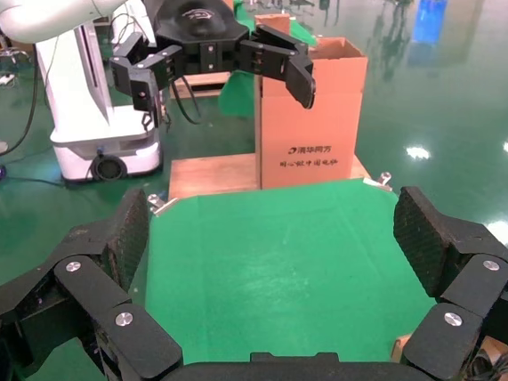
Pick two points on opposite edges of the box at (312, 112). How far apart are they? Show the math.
Real span: about 42.3 cm
Edge pixels: (256, 113), (360, 112)
Span in the image = sqrt((360 - 256)^2 + (113 - 112)^2) = 104 px
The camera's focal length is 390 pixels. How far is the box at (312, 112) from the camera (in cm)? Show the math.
Distance = focal length * real span / span in the image = 390 * 42.3 / 104 = 158.6 cm
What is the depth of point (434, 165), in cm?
232.0
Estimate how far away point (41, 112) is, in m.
3.303
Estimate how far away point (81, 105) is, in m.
2.156
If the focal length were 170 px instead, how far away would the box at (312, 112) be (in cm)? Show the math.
Distance = focal length * real span / span in the image = 170 * 42.3 / 104 = 69.1 cm
